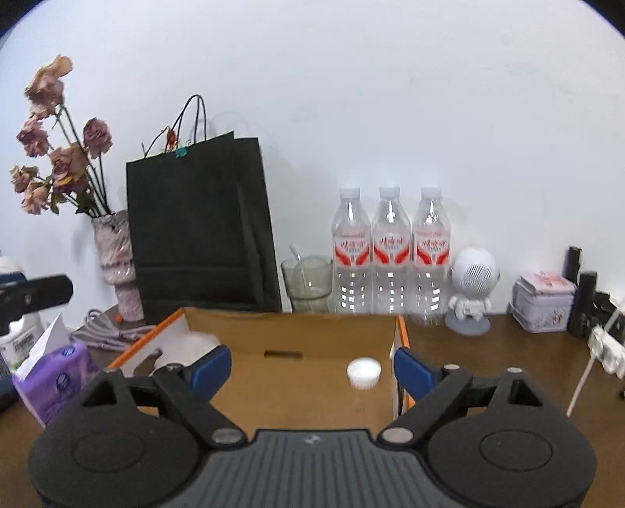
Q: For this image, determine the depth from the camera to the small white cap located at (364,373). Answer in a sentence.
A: The depth of the small white cap located at (364,373) is 13.1 in.
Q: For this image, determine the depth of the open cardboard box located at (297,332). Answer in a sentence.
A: The depth of the open cardboard box located at (297,332) is 15.4 in.
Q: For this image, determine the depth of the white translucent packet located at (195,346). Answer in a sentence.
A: The depth of the white translucent packet located at (195,346) is 14.9 in.
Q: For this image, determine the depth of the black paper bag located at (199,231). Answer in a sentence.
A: The depth of the black paper bag located at (199,231) is 16.8 in.
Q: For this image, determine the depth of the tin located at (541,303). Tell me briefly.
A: The depth of the tin located at (541,303) is 14.5 in.
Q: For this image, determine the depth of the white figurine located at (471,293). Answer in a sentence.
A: The depth of the white figurine located at (471,293) is 16.2 in.
